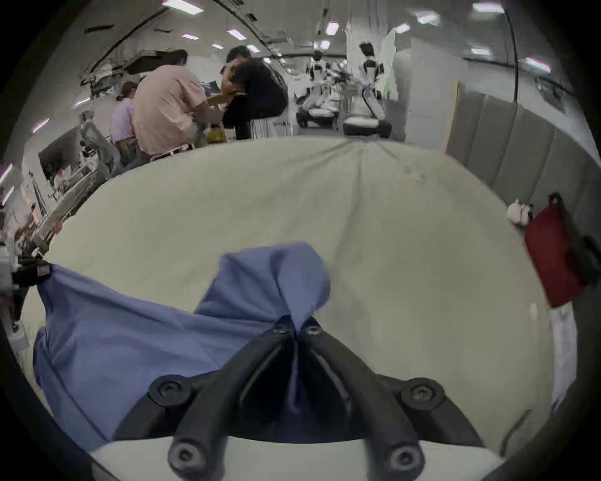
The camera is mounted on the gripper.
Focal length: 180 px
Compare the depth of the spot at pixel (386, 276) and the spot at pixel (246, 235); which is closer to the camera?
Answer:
The nearer one is the spot at pixel (386, 276).
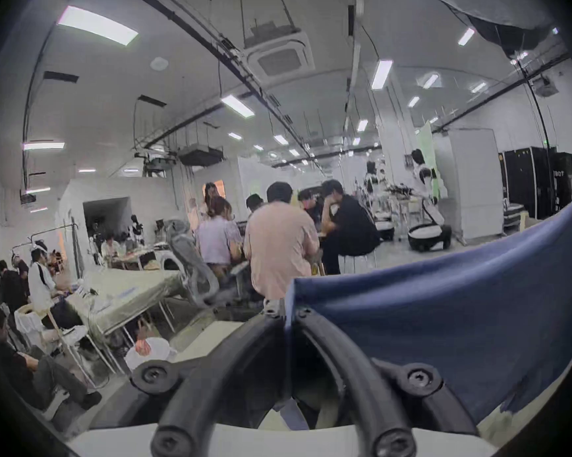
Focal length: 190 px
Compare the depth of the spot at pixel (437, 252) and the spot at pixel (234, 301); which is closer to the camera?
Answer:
The nearer one is the spot at pixel (234, 301).
